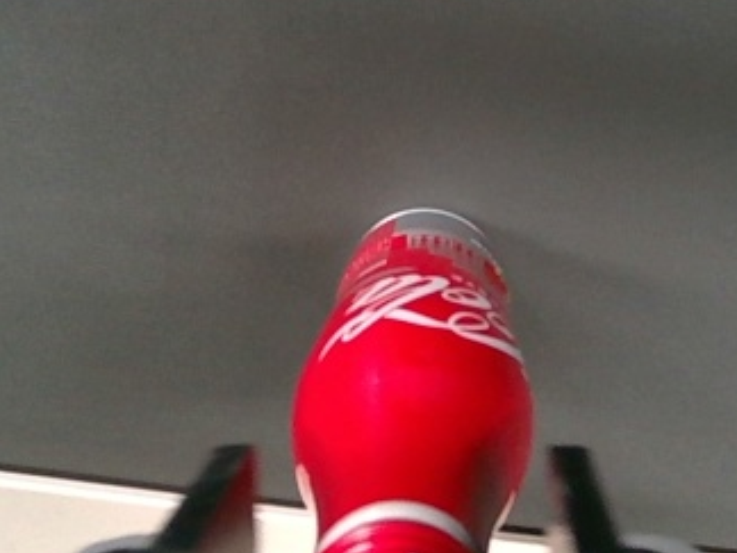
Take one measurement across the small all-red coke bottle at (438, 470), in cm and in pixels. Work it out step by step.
Physical span ≈ 4.1 cm
Edges: (297, 468), (525, 472)
Apparent span = sqrt((525 - 297)^2 + (472 - 468)^2) = 228 px
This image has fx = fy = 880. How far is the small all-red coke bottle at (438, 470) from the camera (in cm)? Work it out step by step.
Depth = focal length * physical span / apparent span = 880 * 4.1 / 228 = 15.8 cm
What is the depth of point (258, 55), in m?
0.269
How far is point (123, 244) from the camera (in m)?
0.279
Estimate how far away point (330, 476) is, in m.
0.143
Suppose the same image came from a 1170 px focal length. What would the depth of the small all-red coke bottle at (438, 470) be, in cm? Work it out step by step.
Depth = focal length * physical span / apparent span = 1170 * 4.1 / 228 = 21.0 cm
